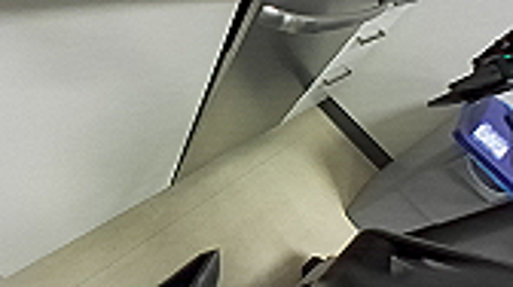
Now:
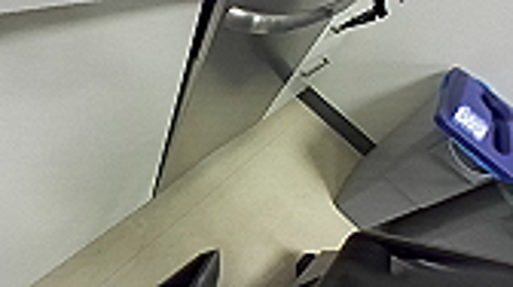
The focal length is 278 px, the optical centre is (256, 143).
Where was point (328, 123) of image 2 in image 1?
[346, 135]
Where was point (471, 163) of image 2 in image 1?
[489, 181]
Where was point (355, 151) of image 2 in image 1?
[371, 164]
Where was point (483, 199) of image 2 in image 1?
[500, 220]
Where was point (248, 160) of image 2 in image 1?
[264, 161]
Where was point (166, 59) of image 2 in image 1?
[202, 48]
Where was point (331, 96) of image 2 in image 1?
[351, 107]
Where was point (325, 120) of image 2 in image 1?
[343, 132]
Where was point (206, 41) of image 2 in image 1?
[239, 34]
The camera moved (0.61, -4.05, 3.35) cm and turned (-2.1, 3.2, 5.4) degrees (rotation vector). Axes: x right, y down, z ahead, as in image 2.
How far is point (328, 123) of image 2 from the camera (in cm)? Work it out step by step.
In image 1: (346, 135)
Lens distortion: small
With the camera's turn undone = (346, 135) rotated by (2.1, -3.2, -5.4) degrees = (328, 117)
Shift in y = 117 - 123 = -6 px, too small to triangulate
Estimated depth: about 170.4 cm
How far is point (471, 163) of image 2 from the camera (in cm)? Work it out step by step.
In image 1: (489, 181)
Lens distortion: small
With the camera's turn undone = (489, 181) rotated by (2.1, -3.2, -5.4) degrees = (465, 149)
Shift in y = 149 - 163 = -14 px
Pixels from centre = 149 - 143 = 6 px
Depth = (focal length * move down - pixels from centre * move ahead) / shift = (278 * (-4.05) - 6 * 3.35) / (-14) = (-1125.9 - 20.1) / (-14) = -1146 / (-14) = 81.9 cm
